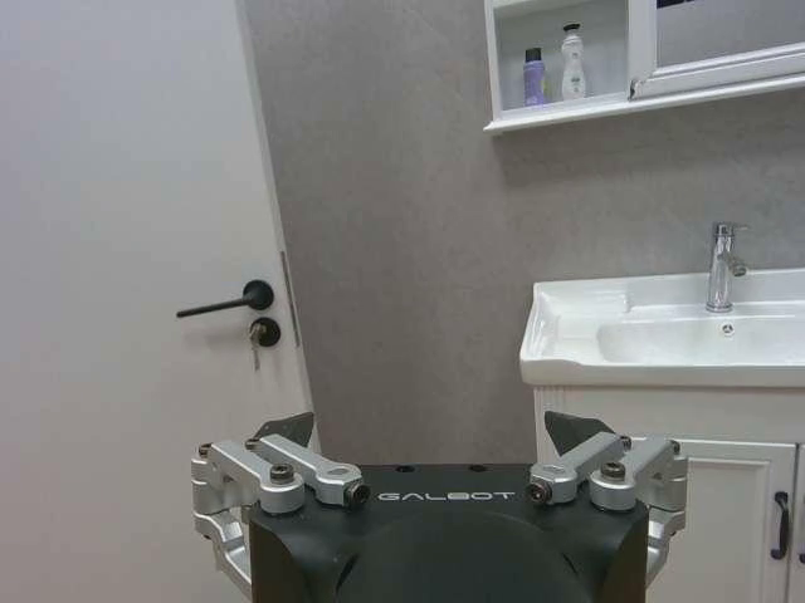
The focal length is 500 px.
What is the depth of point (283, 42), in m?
1.266
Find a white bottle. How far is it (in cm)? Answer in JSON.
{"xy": [574, 84], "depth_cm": 102.9}
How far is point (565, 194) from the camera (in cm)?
116.0
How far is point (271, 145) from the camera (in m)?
1.254
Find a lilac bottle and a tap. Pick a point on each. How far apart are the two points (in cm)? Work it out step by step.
Lilac bottle: at (535, 68), depth ≈ 105.2 cm
Tap: at (725, 264), depth ≈ 102.3 cm
Difference across the image ≈ 57.6 cm
Depth difference = 105.2 - 102.3 = 2.9 cm
Straight-line distance = √(difference across the image² + depth difference²) = √(57.6² + 2.9²) = 57.7 cm
